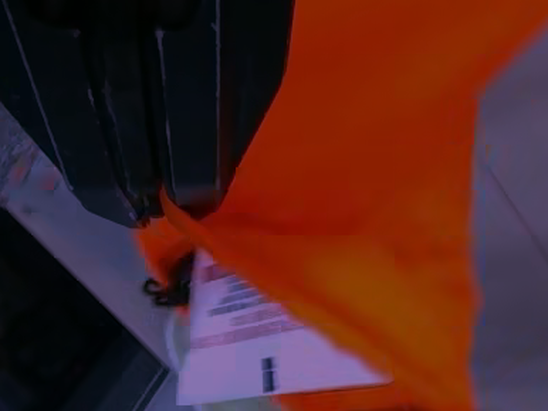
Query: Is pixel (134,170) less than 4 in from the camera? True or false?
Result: true
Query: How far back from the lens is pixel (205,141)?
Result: 2.7 in
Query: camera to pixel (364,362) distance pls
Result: 4.0 in
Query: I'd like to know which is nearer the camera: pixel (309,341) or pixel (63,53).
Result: pixel (63,53)
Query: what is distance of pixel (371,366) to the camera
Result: 4.0 in
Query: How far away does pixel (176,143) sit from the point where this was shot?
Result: 2.7 in
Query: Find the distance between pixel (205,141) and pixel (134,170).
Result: 0.5 in
